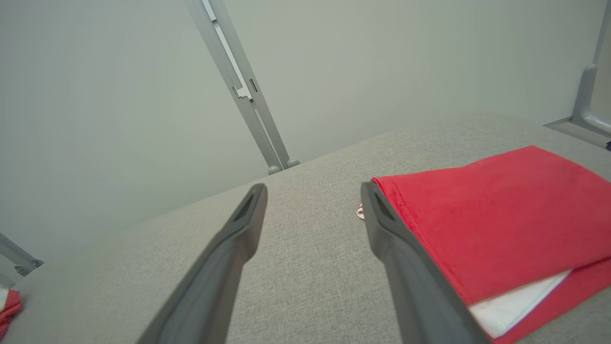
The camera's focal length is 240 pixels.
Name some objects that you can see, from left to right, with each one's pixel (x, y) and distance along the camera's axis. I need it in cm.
red folded cloth: [494, 226]; 19.7 cm
white cloth: [497, 315]; 15.5 cm

